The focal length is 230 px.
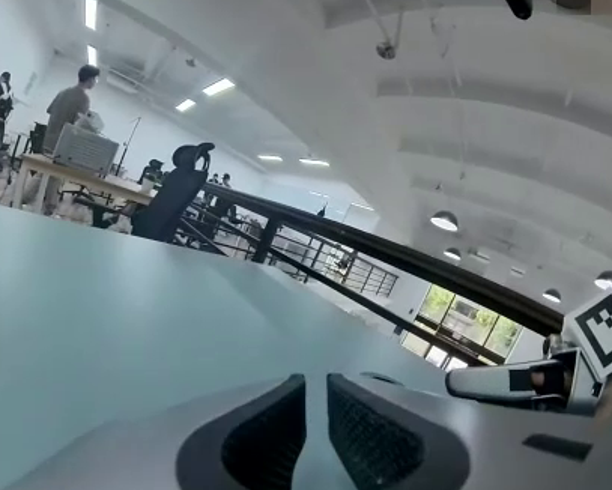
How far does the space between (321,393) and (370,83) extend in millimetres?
4251

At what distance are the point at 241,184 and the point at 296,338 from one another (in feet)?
19.253

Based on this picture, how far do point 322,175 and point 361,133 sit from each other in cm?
167.1

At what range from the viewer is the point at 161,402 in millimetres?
133

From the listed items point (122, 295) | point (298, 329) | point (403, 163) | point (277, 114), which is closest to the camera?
point (122, 295)

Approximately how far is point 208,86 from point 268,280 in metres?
4.750

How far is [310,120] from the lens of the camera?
2.877m

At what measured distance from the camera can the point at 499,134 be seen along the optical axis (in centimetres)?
272.0

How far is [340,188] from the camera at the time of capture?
5.234 meters

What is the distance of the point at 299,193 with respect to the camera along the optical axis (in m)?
5.597

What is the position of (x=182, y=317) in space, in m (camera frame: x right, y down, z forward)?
(-0.159, 0.091, 0.263)

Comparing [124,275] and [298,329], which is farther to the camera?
[298,329]

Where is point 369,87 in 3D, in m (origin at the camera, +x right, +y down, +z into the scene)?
(1.023, -2.632, 3.355)

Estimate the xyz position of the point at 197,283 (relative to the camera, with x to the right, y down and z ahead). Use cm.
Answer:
(-19.8, 6.8, 39.0)

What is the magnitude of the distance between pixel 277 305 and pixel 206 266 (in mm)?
195

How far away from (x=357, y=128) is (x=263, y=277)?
12.236 feet

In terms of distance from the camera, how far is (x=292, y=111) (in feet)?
8.611

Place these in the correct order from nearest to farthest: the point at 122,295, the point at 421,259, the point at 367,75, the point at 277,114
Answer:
1. the point at 122,295
2. the point at 421,259
3. the point at 277,114
4. the point at 367,75

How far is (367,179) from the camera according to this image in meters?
4.346

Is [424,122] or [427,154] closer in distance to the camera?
[424,122]

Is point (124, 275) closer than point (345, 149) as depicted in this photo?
Yes

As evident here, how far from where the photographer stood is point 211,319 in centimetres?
29.3

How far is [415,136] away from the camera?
3884 millimetres
